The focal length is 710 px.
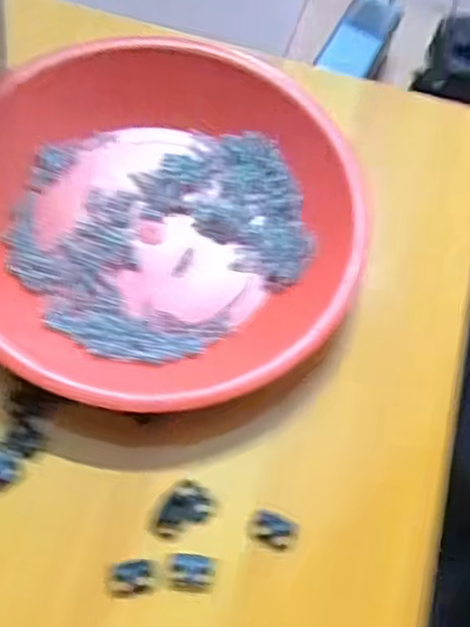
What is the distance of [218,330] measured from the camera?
0.324 metres

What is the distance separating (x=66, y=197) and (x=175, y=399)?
12.6cm

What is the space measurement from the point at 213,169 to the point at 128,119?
52mm

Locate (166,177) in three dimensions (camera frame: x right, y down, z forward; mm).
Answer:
(-34, -67, 360)

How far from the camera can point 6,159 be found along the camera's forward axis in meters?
0.347

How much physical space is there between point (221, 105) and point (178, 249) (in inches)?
3.18

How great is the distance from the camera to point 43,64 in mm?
356

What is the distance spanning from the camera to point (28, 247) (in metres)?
0.333

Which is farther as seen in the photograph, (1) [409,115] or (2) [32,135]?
(1) [409,115]

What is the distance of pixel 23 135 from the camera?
35.3cm

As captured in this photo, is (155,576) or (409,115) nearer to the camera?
(155,576)

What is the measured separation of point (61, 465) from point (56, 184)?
14.2cm

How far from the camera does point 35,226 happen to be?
13.41 inches

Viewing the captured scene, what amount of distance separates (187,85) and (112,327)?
0.136m

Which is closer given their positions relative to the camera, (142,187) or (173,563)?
(173,563)

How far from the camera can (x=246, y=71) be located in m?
0.370

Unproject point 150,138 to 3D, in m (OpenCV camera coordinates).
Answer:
(-0.044, -0.089, 0.373)

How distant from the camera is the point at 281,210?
0.354 metres

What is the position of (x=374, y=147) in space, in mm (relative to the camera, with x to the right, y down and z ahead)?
(80, -94, 418)

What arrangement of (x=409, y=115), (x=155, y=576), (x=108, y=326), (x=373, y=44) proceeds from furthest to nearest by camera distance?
(x=373, y=44), (x=409, y=115), (x=108, y=326), (x=155, y=576)

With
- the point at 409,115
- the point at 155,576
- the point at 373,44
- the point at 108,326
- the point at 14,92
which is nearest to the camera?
the point at 155,576

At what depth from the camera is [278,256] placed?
34.1 centimetres

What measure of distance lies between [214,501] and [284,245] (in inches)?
4.96
